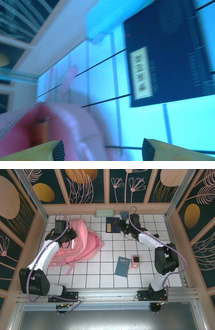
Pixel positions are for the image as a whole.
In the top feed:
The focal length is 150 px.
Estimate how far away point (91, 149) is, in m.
0.27
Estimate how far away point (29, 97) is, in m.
0.74
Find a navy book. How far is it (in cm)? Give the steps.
Pixel: (175, 45)
Edge pixels: (127, 56), (203, 45)
Size in pixels = sqrt((203 - 127)**2 + (56 - 45)**2) = 77 px
Actual size ~ 12.7 cm
Depth = focal length * actual size / size in pixels = 150 * 12.7 / 77 = 24.7 cm
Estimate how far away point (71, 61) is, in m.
0.50
